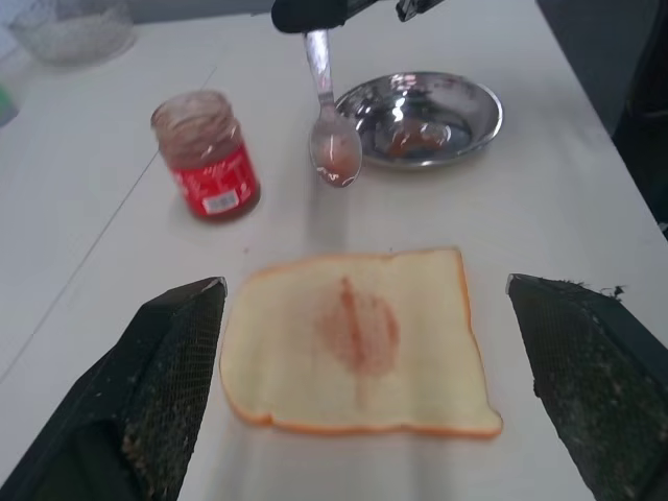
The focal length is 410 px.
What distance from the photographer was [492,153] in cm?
33.9

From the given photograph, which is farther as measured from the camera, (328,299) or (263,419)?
(328,299)

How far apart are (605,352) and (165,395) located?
0.072 metres

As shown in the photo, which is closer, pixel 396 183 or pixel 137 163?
pixel 396 183

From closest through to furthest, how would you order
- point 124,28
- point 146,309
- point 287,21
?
point 146,309
point 287,21
point 124,28

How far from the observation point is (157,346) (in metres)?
0.065

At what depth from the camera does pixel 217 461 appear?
0.663ft

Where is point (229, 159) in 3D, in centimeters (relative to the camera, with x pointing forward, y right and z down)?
(28.9, -7.4, -6.6)

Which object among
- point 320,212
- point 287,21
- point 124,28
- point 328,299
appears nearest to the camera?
point 287,21

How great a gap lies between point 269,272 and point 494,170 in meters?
0.194

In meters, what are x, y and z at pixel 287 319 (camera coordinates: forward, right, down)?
(0.243, -0.028, 0.040)

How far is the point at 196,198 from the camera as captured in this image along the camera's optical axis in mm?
303

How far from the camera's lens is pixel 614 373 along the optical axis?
0.065 m

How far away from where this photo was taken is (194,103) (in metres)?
0.289

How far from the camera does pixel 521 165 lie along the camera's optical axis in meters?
0.326

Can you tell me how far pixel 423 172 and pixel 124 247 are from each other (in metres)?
0.246

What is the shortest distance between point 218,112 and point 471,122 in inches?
8.46

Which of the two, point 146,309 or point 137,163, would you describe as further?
point 137,163

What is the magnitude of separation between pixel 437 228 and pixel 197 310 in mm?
236

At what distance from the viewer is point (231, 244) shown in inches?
12.11

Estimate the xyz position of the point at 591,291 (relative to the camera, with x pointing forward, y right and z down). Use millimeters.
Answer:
(79, 50, 7)

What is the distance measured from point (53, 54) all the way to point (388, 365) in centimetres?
65.0

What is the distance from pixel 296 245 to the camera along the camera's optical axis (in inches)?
11.78
